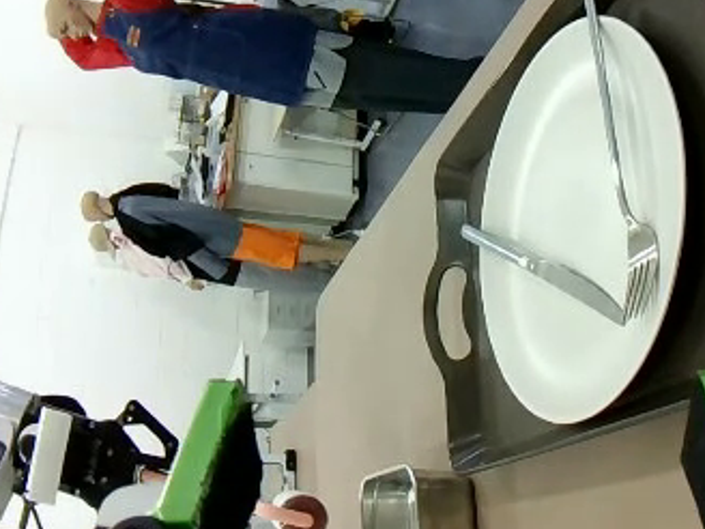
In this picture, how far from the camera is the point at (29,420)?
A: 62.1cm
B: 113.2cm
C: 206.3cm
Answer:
A
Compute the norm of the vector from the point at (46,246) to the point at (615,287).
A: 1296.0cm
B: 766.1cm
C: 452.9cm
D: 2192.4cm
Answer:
C
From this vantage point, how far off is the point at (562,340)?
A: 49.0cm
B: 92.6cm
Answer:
A
